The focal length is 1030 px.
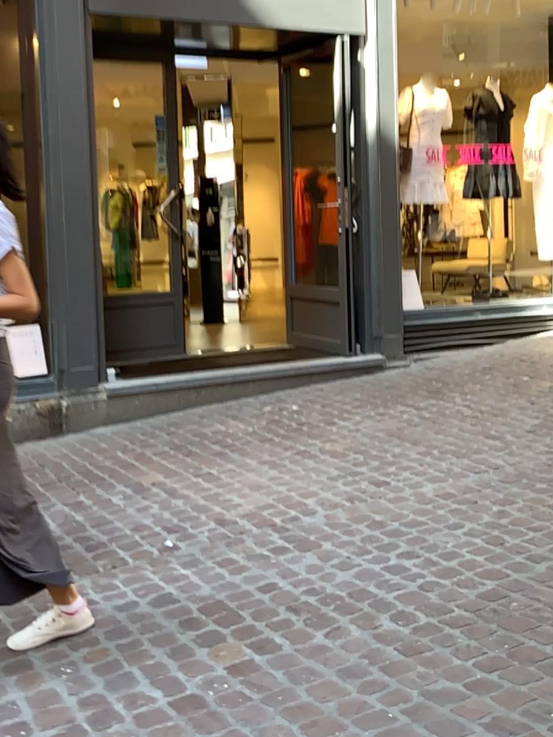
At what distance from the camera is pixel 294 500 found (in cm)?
450

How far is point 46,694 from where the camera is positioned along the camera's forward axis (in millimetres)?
2908

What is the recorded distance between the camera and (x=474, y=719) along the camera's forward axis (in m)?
2.58

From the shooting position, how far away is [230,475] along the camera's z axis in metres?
4.98

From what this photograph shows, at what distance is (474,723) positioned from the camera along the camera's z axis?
256 cm

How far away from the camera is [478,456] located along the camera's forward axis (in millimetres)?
4921

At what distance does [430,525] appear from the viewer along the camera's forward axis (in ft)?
13.2

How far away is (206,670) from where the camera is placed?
2.98m

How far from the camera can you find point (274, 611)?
3339 millimetres
